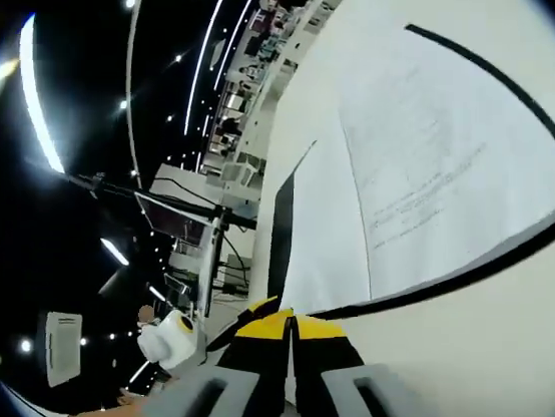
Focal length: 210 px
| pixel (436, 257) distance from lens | 0.111 metres |
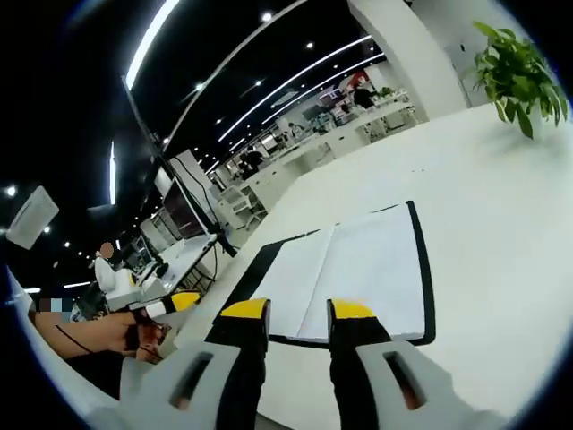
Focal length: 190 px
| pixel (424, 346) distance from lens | 0.143 metres |
